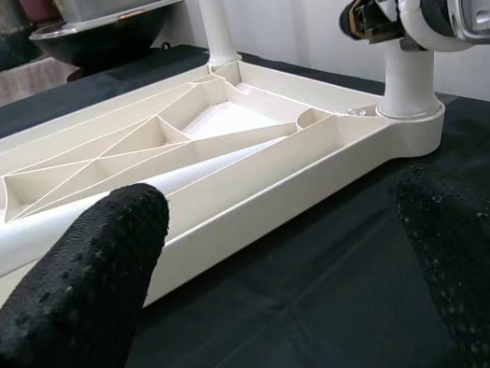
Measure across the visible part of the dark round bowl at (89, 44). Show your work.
Physical size ~ 26.6 cm
Endpoints: (46, 52), (158, 34)
Apparent size = sqrt((158 - 46)**2 + (52 - 34)**2) = 113 px
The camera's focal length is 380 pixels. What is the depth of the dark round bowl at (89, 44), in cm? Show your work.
Distance = focal length * physical size / apparent size = 380 * 26.6 / 113 = 89.5 cm
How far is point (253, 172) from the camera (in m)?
0.293
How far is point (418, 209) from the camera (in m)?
0.089
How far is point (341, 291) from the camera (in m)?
0.232
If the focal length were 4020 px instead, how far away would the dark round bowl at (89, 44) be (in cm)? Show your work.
Distance = focal length * physical size / apparent size = 4020 * 26.6 / 113 = 946.3 cm
